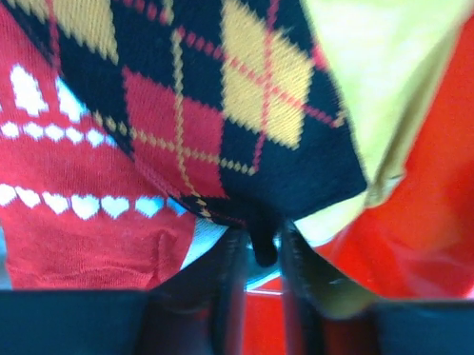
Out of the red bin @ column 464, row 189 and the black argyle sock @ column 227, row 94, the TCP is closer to the black argyle sock.
